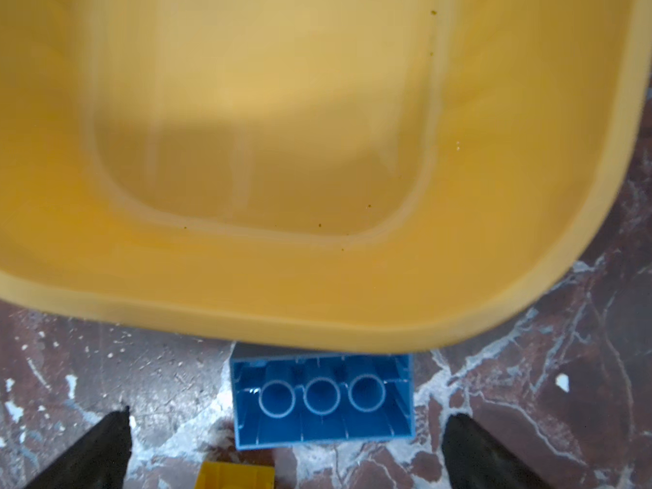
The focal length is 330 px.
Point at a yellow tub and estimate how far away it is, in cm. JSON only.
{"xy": [309, 147], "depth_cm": 12.7}
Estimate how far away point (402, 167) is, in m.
0.126
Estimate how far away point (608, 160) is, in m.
0.065
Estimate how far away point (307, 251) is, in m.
0.123
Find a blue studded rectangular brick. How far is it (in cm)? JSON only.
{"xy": [305, 397], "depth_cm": 12.8}
